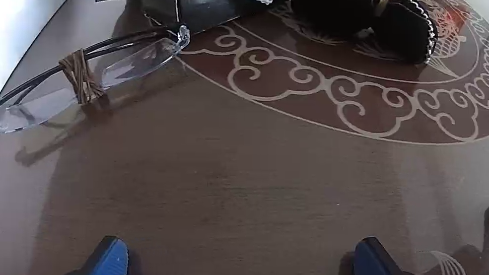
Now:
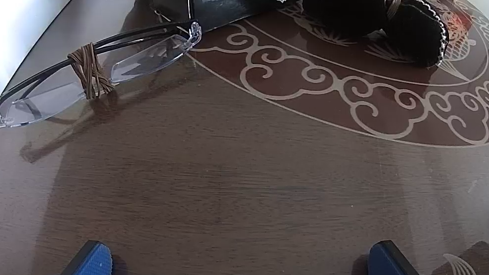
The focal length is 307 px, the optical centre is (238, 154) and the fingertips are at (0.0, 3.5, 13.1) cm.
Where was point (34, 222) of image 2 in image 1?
[30, 225]
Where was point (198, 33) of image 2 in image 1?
[186, 36]
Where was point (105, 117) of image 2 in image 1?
[98, 121]
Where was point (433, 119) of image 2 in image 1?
[421, 117]
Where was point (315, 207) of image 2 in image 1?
[300, 205]
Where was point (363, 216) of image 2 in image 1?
[348, 214]
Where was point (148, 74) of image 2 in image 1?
[137, 78]
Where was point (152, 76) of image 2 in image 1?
[141, 79]
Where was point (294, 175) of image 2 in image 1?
[279, 174]
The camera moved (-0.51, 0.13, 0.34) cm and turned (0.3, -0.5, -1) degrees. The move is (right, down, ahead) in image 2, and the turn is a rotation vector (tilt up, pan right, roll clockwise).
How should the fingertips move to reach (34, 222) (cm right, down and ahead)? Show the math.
In image 1: (30, 225)
Lens distortion: too large to triangulate
Estimated depth ≈ 12.3 cm
Right of the camera ≈ -9.9 cm
Down from the camera ≈ 3.3 cm
Offset = (right, down, depth) − fingertips = (-9.9, 3.3, 12.3) − (0.0, 3.5, 13.1) = (-9.9, -0.2, -0.8) cm
Between the fingers? no
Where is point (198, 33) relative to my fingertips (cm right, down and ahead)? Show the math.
In image 1: (186, 36)
Lens distortion: small
Without the rotation = (186, 36) rotated by (-0.3, 0.5, 1) degrees = (191, 37)
Parallax in x = 191 − 198 = -7 px, too small to triangulate
Estimated depth ≈ 18.7 cm
Right of the camera ≈ -2.6 cm
Down from the camera ≈ -7.8 cm
Offset = (right, down, depth) − fingertips = (-2.6, -7.8, 18.7) − (0.0, 3.5, 13.1) = (-2.6, -11.3, 5.6) cm
Between the fingers? no
